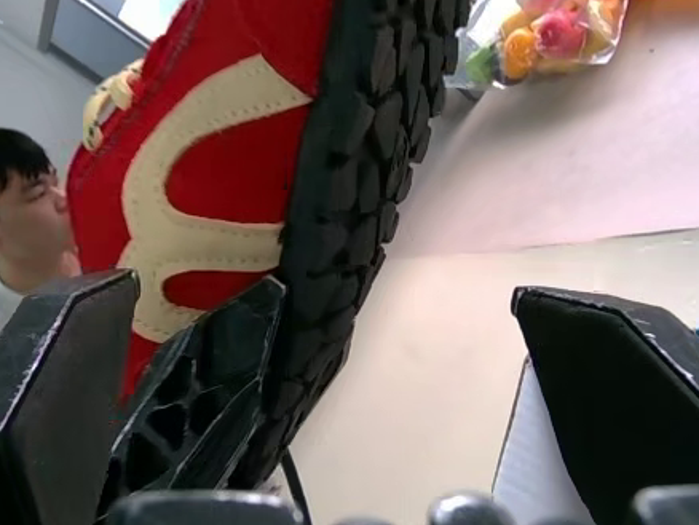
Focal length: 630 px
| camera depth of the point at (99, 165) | 0.139 m |
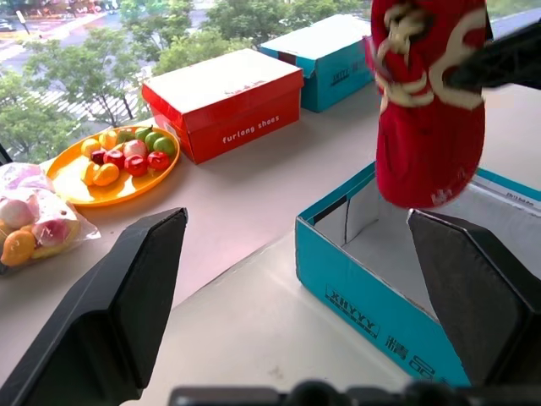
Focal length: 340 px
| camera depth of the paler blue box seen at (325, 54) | 0.509 m |
